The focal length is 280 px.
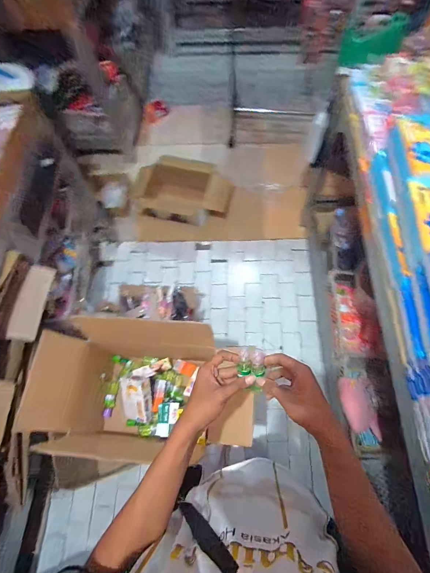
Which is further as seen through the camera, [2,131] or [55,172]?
[55,172]

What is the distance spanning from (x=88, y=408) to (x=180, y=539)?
2.818 feet

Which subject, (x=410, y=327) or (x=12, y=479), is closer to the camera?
(x=410, y=327)

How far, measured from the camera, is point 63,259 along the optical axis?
1.268 m

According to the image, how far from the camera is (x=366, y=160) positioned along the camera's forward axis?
84.8 cm

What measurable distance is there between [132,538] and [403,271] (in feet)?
2.354

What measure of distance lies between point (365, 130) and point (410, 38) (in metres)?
0.512

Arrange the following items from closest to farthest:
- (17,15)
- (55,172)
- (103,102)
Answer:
(55,172) → (17,15) → (103,102)

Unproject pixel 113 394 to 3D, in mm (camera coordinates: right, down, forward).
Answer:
(-341, 375, 960)

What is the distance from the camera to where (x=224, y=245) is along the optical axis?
1738 millimetres

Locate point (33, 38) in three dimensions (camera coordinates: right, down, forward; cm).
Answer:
(-82.9, -112.9, 155.2)

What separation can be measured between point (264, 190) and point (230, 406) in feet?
5.038

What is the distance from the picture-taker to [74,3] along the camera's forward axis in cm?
160.8

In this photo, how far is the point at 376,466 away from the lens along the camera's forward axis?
1001mm

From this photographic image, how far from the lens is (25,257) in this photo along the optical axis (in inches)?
40.14

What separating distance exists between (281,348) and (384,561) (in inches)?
45.11

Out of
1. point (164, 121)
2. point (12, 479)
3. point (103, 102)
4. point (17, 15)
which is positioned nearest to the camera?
point (12, 479)

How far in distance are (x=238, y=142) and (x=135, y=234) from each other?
1023 millimetres

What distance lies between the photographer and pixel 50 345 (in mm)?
942

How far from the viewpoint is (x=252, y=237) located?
202.2 cm

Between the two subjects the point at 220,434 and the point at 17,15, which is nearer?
the point at 220,434

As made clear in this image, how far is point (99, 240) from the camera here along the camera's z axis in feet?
5.871

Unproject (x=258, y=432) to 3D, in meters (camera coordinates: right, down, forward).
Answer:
(0.203, 0.675, 1.215)
